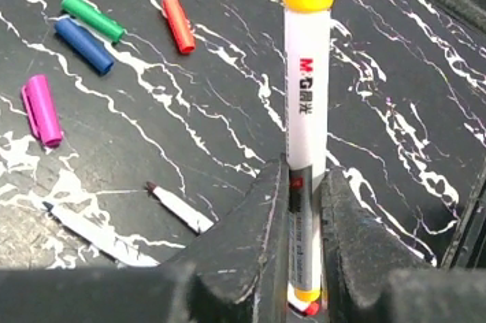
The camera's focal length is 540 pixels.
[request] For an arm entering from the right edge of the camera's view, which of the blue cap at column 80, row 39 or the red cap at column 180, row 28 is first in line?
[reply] The red cap.
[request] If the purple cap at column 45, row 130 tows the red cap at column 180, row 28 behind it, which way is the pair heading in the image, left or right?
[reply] Left.
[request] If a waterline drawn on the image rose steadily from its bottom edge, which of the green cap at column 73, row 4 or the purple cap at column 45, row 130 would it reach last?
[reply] The green cap.
